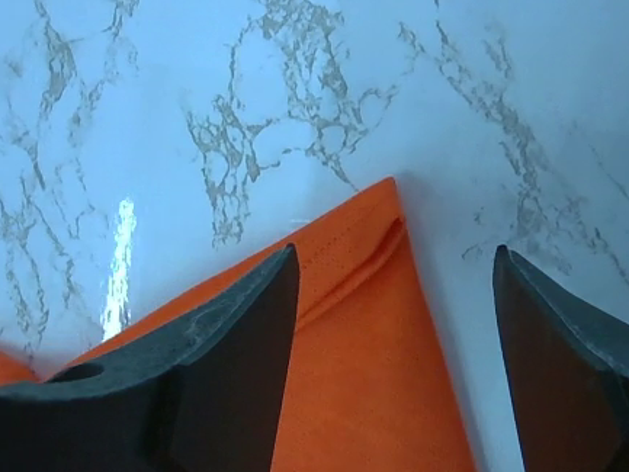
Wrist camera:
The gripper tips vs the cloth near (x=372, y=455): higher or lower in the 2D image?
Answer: Higher
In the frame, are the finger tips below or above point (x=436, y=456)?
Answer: Above
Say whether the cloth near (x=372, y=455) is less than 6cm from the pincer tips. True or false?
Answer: False
